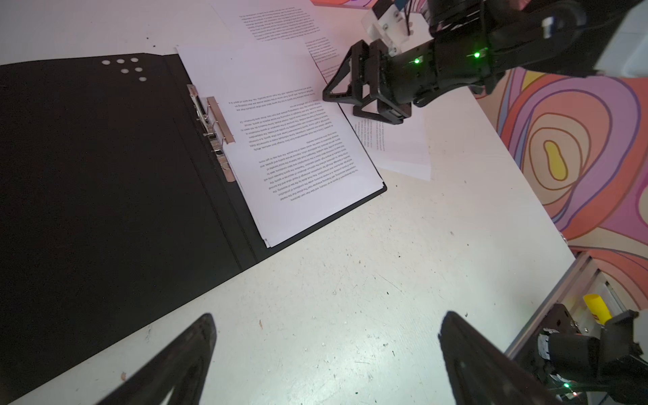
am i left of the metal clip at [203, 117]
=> No.
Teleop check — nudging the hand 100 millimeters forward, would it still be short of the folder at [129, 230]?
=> Yes.
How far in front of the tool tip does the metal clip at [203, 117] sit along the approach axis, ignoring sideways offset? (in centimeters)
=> 26.7
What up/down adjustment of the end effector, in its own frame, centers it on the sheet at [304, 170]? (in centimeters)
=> down by 3.0
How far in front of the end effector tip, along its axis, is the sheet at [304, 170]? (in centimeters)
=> 26.2
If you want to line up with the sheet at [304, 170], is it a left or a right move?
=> left
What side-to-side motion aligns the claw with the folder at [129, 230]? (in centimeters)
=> left by 20.5
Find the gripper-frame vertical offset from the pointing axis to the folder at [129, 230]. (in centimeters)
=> down by 4.7
